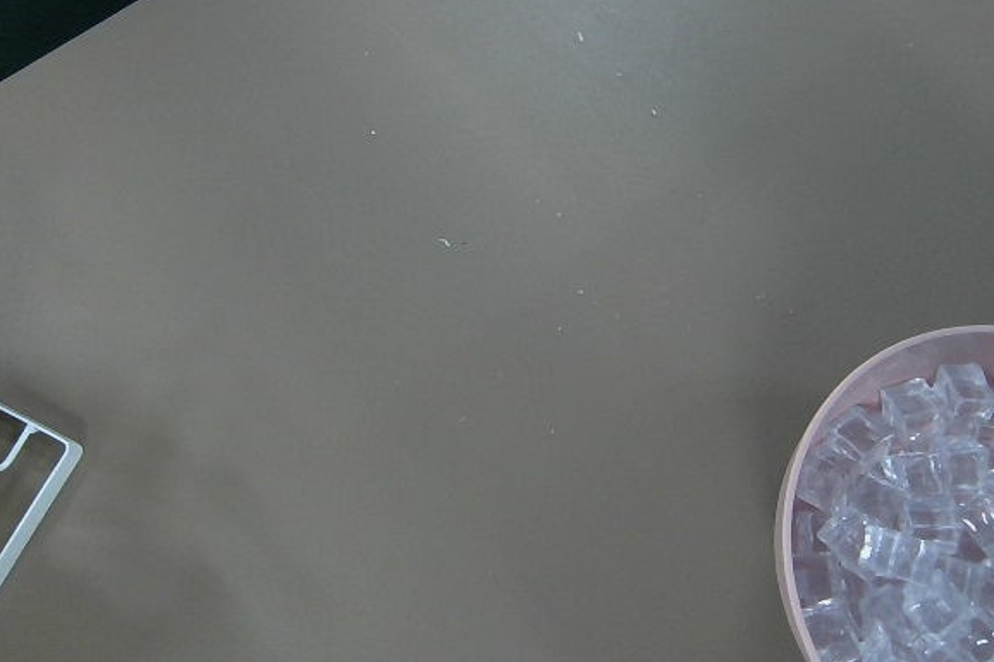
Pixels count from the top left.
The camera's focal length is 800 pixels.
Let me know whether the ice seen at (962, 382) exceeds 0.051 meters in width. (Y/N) N
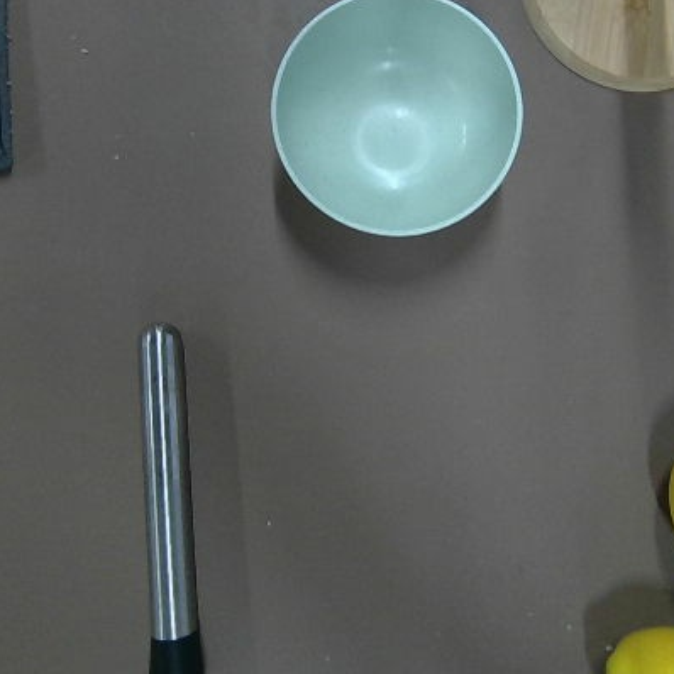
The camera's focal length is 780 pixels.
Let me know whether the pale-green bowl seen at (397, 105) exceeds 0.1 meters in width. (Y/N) Y
